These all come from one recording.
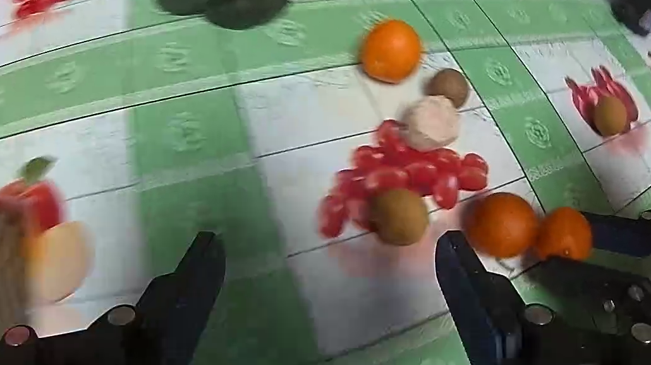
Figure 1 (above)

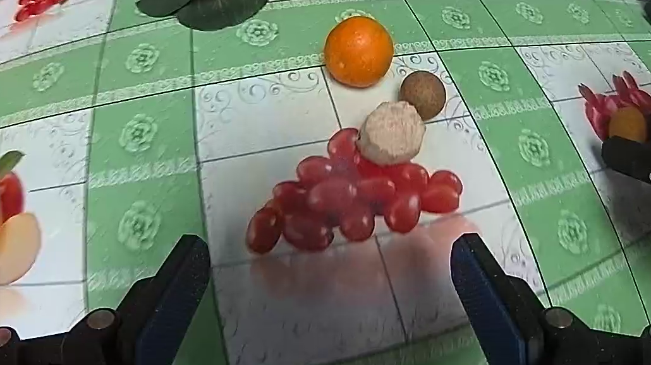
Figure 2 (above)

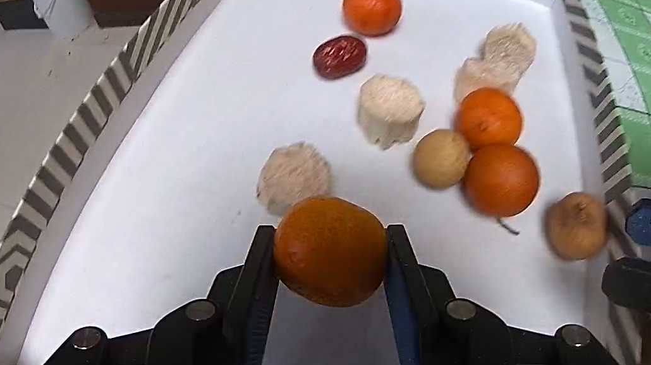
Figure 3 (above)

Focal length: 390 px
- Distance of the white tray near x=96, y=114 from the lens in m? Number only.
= 0.138
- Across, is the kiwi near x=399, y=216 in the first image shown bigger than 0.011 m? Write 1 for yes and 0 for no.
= 1
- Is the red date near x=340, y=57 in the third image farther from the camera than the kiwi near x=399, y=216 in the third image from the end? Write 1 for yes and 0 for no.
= 1
